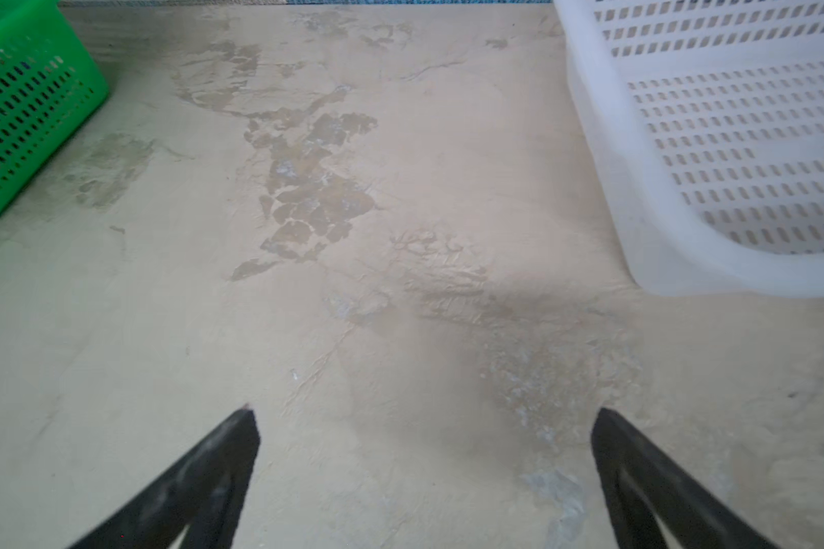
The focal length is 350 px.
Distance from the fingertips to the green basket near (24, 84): 17.1 inches.
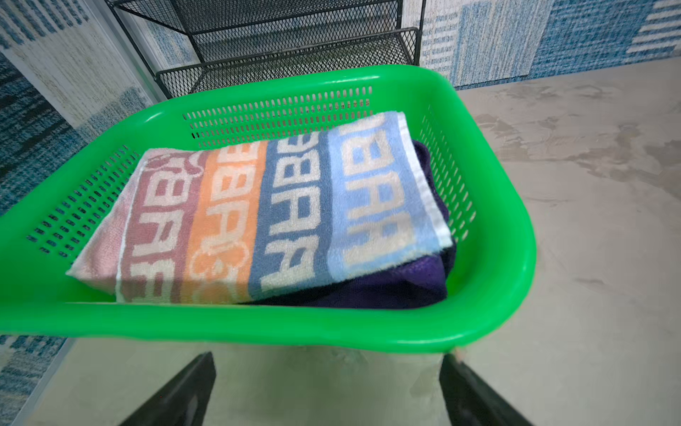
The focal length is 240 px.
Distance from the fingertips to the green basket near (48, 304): 6.0 inches.
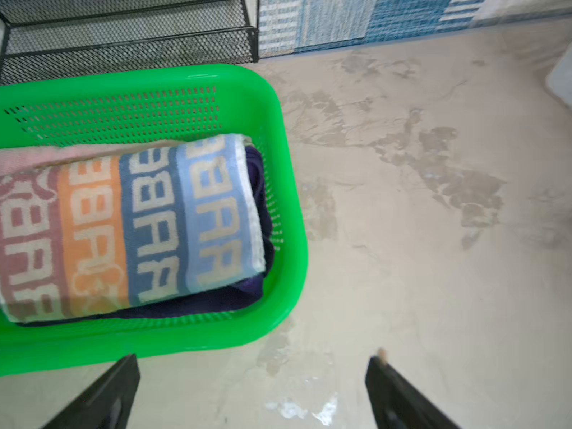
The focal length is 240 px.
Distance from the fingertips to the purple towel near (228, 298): 4.7 inches.
